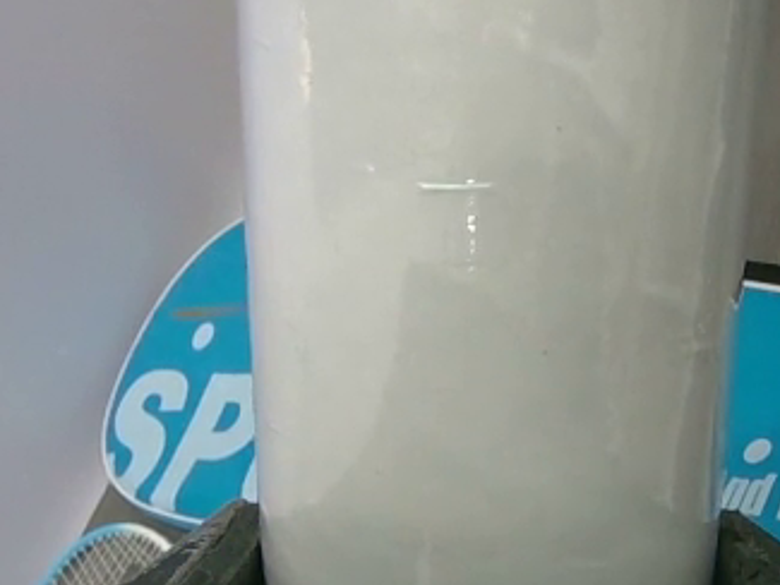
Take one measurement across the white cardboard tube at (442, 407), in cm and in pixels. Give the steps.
Physical size ≈ 5.5 cm
Edge pixels: (258, 407), (721, 407)
Apparent size = 721 - 258 = 463 px
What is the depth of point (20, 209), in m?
0.66
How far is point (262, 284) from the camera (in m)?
0.11
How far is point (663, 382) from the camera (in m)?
0.10
